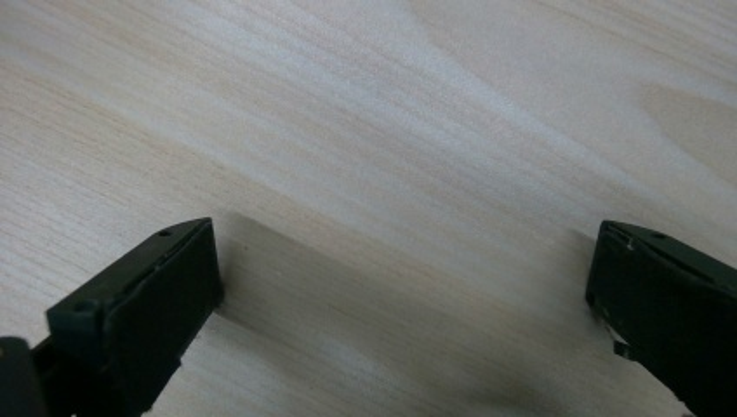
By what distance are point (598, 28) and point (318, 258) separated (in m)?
0.097

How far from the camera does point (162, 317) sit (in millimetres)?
65

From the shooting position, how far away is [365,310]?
0.324 ft

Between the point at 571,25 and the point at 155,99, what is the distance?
114 millimetres

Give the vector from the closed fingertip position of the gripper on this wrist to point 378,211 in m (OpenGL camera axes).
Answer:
(-0.006, 0.006, 0.013)

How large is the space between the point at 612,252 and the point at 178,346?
8.8cm

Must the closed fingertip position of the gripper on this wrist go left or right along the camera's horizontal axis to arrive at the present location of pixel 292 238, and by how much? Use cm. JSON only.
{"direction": "left", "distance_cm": 2.9}

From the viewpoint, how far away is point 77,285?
0.100m

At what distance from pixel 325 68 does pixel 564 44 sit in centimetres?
6.4

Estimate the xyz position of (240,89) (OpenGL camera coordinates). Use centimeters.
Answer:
(-3.4, 3.2, -10.1)

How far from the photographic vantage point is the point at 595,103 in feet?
0.327

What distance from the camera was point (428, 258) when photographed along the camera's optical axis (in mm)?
99

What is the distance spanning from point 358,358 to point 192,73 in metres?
0.088

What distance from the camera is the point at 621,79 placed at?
0.100 metres

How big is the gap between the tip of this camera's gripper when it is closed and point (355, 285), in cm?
2.3

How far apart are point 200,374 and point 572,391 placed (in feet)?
0.318

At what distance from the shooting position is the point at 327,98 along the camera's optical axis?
0.332 ft

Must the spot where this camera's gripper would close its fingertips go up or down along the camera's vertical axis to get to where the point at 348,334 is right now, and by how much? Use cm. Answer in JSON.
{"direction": "down", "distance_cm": 2.7}

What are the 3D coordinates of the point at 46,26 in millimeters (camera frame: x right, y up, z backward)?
(-88, 49, -103)

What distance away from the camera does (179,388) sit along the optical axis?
0.099 metres

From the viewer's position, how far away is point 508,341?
0.321 feet

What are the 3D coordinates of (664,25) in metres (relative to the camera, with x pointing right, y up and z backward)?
(0.079, 0.049, -0.100)
